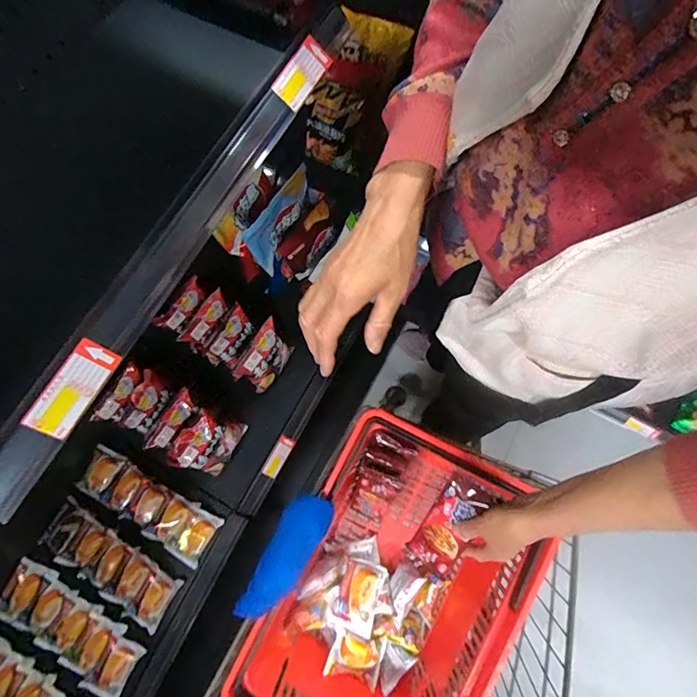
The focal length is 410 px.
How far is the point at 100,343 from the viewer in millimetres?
401

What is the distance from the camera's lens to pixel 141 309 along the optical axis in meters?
0.423

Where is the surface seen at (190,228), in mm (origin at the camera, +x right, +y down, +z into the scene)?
(-171, -131, 447)

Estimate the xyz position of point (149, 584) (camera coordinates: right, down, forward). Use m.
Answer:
(-0.392, 0.466, 0.812)

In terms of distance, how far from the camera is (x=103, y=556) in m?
0.833

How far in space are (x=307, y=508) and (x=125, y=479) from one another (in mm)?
504

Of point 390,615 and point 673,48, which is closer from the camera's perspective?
point 673,48

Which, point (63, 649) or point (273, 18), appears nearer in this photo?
point (273, 18)

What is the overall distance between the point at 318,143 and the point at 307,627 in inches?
41.12

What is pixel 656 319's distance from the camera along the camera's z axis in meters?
0.210

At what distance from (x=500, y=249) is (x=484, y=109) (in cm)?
9.6

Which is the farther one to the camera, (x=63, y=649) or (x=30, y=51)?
(x=63, y=649)

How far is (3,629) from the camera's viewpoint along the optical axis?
80.6cm

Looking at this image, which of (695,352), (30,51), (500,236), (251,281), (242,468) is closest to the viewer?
(695,352)

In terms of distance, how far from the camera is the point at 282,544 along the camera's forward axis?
56.0 centimetres

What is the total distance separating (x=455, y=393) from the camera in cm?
124.2

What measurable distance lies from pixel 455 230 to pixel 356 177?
0.788 metres

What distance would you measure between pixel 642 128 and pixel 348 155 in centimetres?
93.6

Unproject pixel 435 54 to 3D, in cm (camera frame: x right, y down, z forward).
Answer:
(7.1, -24.2, 33.8)

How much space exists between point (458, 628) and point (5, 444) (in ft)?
2.385

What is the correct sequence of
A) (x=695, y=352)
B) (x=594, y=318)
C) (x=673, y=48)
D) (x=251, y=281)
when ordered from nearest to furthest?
(x=673, y=48), (x=695, y=352), (x=594, y=318), (x=251, y=281)

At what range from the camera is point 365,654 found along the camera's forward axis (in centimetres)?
69.5

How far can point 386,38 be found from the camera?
37.57 inches
